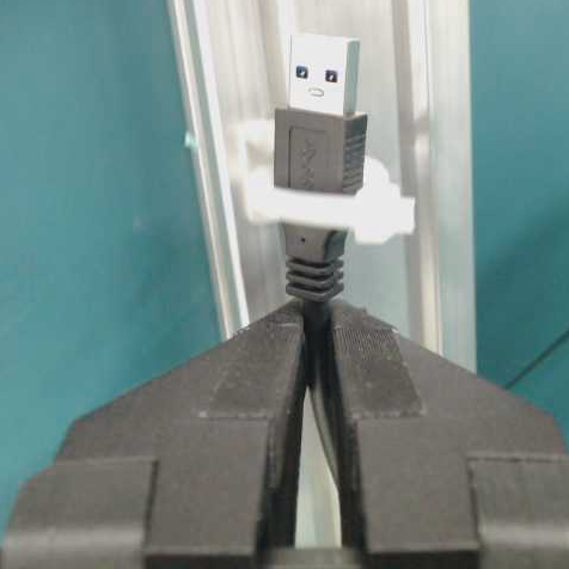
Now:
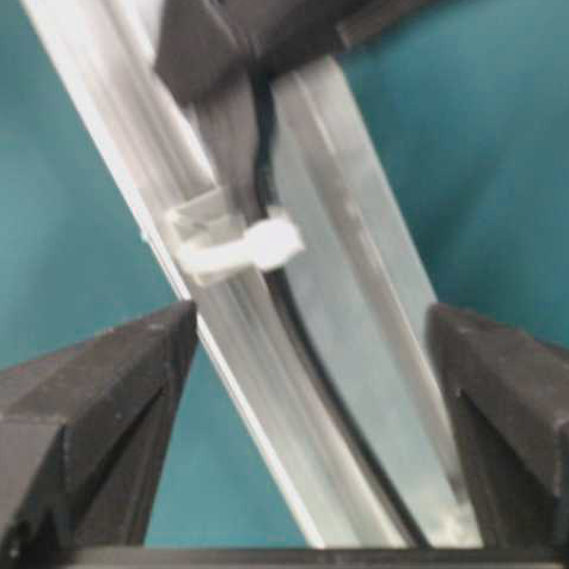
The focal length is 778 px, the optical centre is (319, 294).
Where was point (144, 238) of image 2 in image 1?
[189, 143]
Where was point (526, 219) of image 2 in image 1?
[566, 245]
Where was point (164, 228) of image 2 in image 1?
[234, 146]
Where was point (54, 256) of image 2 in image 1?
[85, 131]
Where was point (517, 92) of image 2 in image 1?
out of view
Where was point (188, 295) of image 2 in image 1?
[231, 226]
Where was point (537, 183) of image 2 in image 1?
out of view
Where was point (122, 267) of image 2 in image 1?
[155, 166]
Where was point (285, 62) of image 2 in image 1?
moved
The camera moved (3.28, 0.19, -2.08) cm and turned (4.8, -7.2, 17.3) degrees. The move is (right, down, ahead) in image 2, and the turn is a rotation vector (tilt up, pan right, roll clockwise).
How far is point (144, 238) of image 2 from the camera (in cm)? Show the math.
Same point in image 1: (189, 143)
Lens distortion: small
With the camera's turn undone = (189, 143) rotated by (-4.8, 7.2, -17.3) degrees = (259, 240)
Shift in x = 259 - 144 = 115 px
Pixels from centre = 259 - 319 = -60 px
Depth = (focal length * move right - pixels from centre * move ahead) / shift = (778 * 3.28 - (-60) * (-2.08)) / 115 = (2551.84 - 124.8) / 115 = 2427.04 / 115 = 21.1 cm
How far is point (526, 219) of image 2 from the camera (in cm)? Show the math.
Same point in image 1: (566, 245)
Lens distortion: small
With the camera's turn undone = (566, 245) rotated by (-4.8, 7.2, -17.3) degrees = (658, 219)
Shift in x = 658 - 526 = 132 px
Pixels from centre = 658 - 319 = 339 px
Depth = (focal length * move right - pixels from centre * move ahead) / shift = (778 * 3.28 - 339 * (-2.08)) / 132 = (2551.84 - (-705.12)) / 132 = 3256.96 / 132 = 24.7 cm
